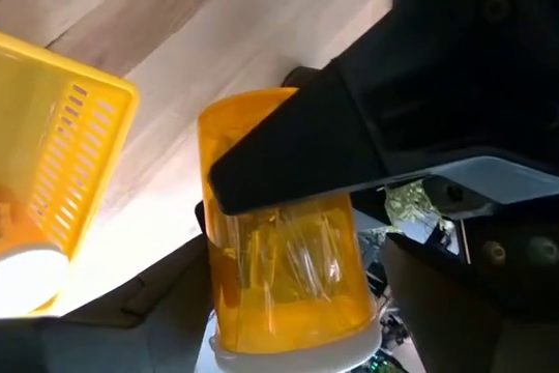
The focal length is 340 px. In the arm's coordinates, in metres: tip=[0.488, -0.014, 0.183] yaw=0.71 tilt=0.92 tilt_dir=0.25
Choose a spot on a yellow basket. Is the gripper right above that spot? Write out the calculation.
Yellow basket: at (36, 112)
Where the gripper would land: (65, 89)
Error right in the picture ≈ -0.017 m
Error up in the picture ≈ -0.012 m
Picture right, in the arm's axes = (cos(yaw), sin(yaw)) = (cos(0.71), sin(0.71)) = (0.758, 0.652)
Picture up, in the arm's axes = (-sin(yaw), cos(yaw)) = (-0.652, 0.758)
Move = error right * picture right + error up * picture up = -0.017 * (0.758, 0.652) + (-0.012) * (-0.652, 0.758) = (-0.005, -0.020) m
Target = tip + move = (0.488, -0.014) + (-0.005, -0.020) = (0.483, -0.034) m
Distance to move = sqrt((-0.005)^2 + (-0.020)^2) = 0.021 m
Lined up (within 0.02 m)? 0.021 >= 0.02, so no
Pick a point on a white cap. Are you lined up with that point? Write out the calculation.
White cap: at (21, 280)
Where the gripper would land: (65, 89)
Error right in the picture ≈ -0.071 m
Error up in the picture ≈ -0.063 m
Picture right, in the arm's axes = (cos(yaw), sin(yaw)) = (cos(0.71), sin(0.71)) = (0.758, 0.652)
Picture up, in the arm's axes = (-sin(yaw), cos(yaw)) = (-0.652, 0.758)
Move = error right * picture right + error up * picture up = -0.071 * (0.758, 0.652) + (-0.063) * (-0.652, 0.758) = (-0.013, -0.094) m
Target = tip + move = (0.488, -0.014) + (-0.013, -0.094) = (0.475, -0.108) m
Distance to move = sqrt((-0.013)^2 + (-0.094)^2) = 0.095 m
Lined up (within 0.02 m)? 0.095 >= 0.02, so no
